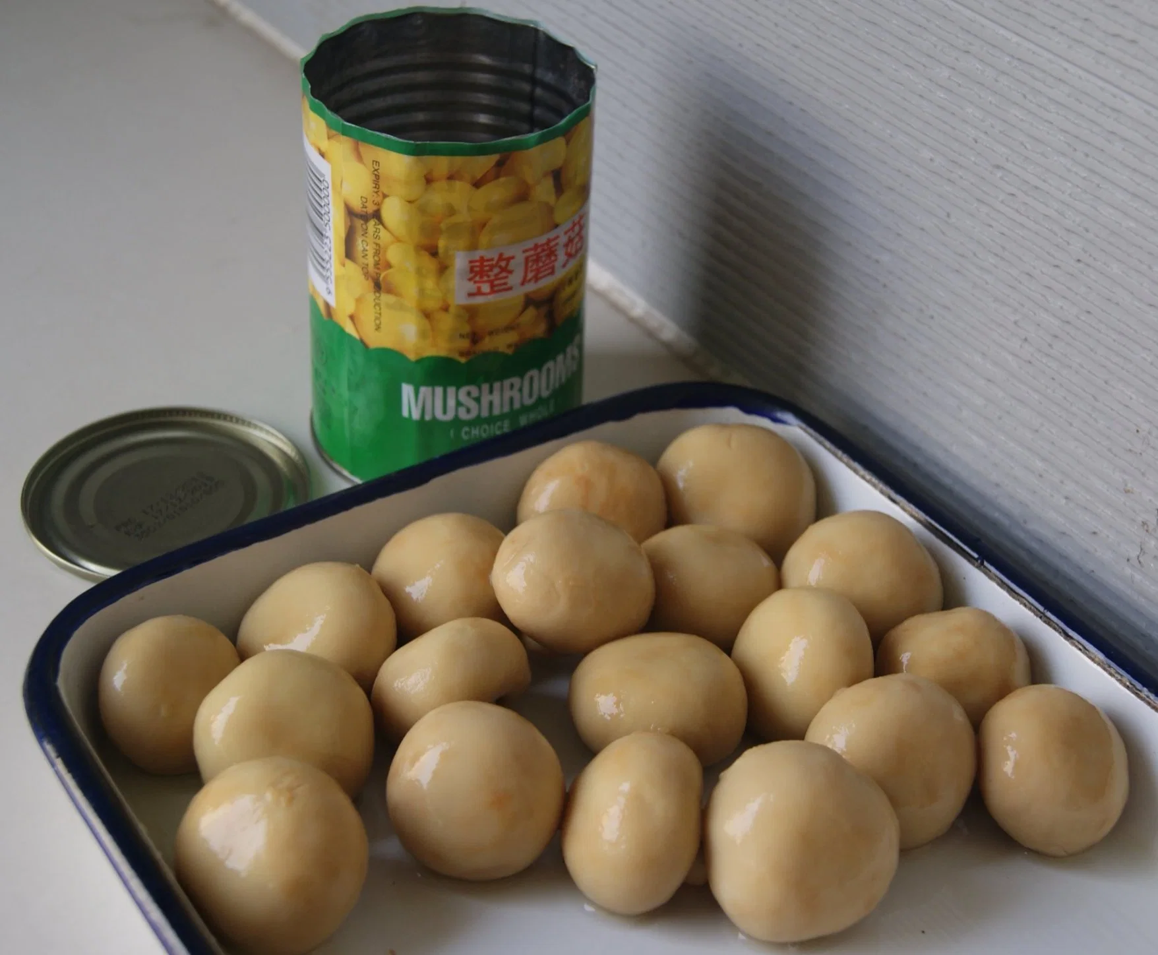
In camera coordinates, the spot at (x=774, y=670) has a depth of 0.478 m.
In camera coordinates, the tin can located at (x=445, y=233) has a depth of 0.508 m.
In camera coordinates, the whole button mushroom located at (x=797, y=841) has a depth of 0.433 m.
